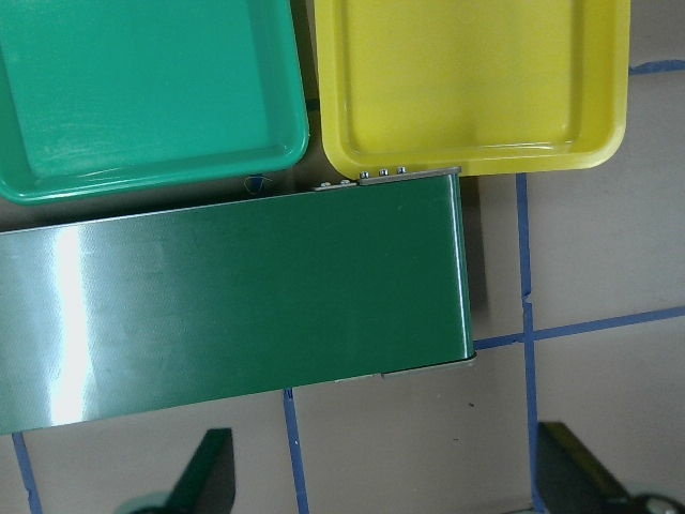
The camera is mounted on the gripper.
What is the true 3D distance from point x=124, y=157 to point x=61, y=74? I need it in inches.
That's roughly 3.2 inches.
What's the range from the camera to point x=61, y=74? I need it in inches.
Its depth is about 15.6 inches.
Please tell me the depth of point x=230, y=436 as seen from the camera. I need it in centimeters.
It's roughly 14.4 centimeters from the lens.
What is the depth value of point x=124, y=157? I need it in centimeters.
It's about 41.3 centimeters away.
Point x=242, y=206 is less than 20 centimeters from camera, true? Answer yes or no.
No
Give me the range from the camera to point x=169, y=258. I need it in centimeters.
Roughly 36.5 centimeters.
